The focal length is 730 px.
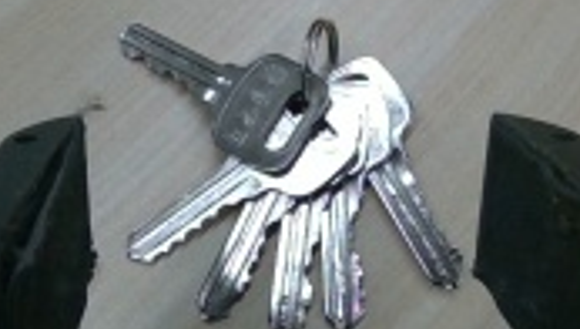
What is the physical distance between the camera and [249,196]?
5.93 inches

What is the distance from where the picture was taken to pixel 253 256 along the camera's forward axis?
14.8 centimetres

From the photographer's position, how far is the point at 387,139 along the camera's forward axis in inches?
6.16

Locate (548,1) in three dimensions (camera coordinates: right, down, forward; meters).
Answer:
(0.060, -0.038, 0.174)

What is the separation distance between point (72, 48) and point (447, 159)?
0.09 m

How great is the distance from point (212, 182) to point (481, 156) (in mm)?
58

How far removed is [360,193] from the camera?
154 millimetres

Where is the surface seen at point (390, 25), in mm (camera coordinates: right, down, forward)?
(23, -33, 170)

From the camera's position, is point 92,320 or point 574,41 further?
point 574,41

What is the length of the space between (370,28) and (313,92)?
25 millimetres

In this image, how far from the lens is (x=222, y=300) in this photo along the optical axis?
146 mm

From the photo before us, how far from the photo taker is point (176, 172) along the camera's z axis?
0.15 metres

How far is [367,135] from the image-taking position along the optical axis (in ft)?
0.51

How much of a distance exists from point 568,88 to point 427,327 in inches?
2.48

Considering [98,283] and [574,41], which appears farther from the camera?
[574,41]

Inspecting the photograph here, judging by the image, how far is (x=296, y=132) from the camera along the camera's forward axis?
0.15 metres

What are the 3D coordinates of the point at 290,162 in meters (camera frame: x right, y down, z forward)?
(0.000, -0.001, 0.151)

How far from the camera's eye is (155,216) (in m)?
0.15

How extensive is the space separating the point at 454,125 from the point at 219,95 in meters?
0.05

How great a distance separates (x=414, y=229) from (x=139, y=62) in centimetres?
7.1
